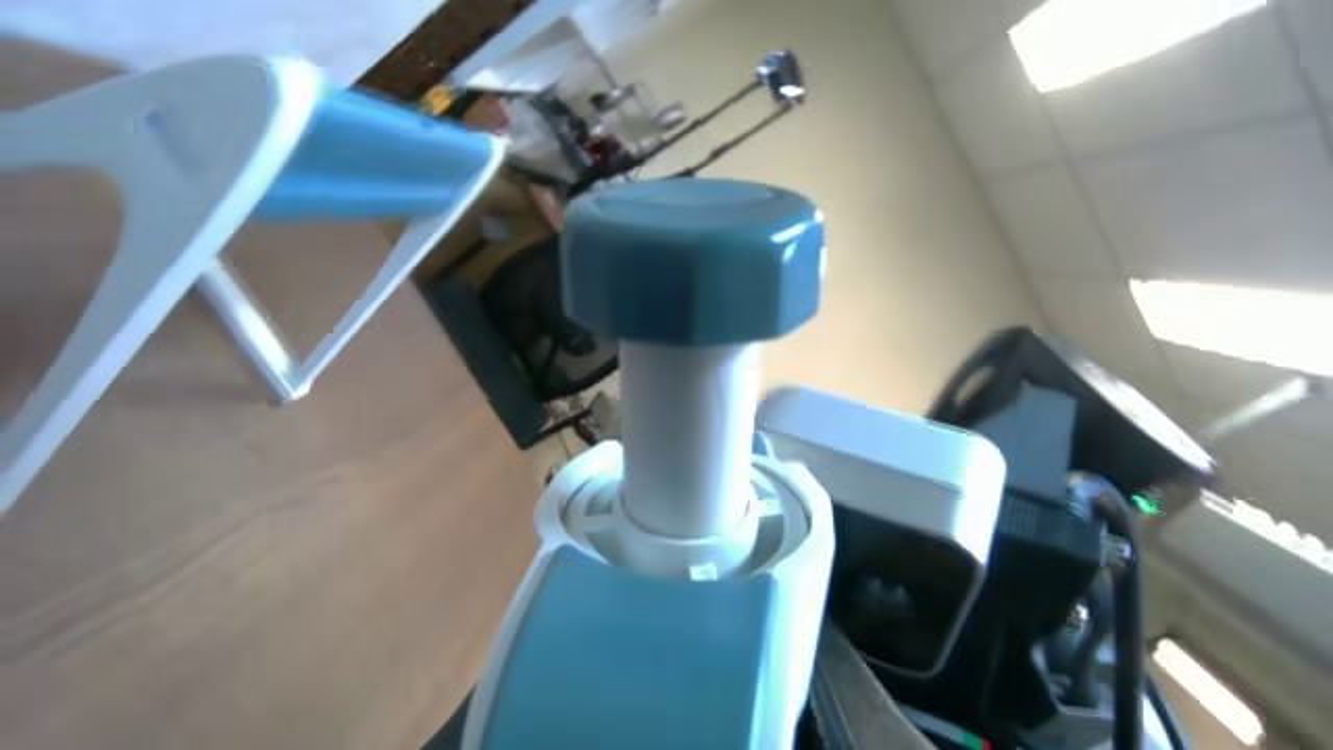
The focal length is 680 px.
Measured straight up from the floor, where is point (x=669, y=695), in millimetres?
357
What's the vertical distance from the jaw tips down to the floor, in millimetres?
346
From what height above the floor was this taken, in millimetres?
380
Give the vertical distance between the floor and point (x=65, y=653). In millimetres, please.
0
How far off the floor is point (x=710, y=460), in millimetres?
368
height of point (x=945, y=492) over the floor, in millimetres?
393
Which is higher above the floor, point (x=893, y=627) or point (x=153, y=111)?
point (x=893, y=627)
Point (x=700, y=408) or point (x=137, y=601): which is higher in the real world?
point (x=700, y=408)
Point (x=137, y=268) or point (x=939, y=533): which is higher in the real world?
point (x=939, y=533)
